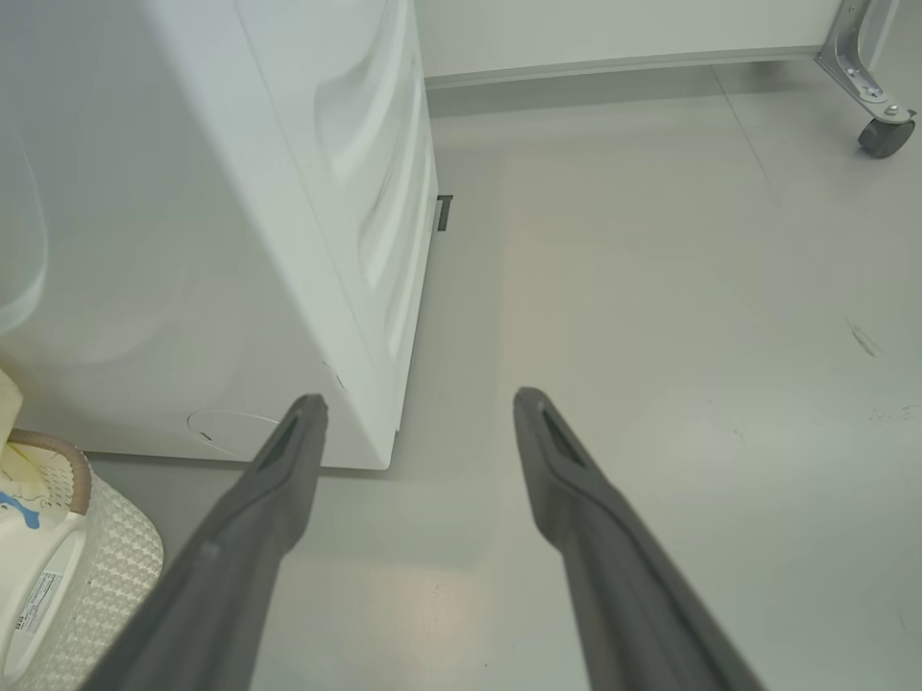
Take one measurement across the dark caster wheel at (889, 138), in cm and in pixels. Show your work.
True size ≈ 5.9 cm
Edge pixels: (859, 138), (908, 139)
Size in the image = sqrt((908 - 859)^2 + (139 - 138)^2) = 49 px
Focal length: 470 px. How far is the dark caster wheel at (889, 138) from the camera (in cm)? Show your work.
Distance = focal length * true size / size in the image = 470 * 5.9 / 49 = 56.6 cm
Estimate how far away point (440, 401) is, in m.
0.490
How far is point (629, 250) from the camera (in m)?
0.577
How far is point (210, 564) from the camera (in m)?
0.063
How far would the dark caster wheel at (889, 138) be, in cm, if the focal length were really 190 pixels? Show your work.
Distance = focal length * true size / size in the image = 190 * 5.9 / 49 = 22.9 cm
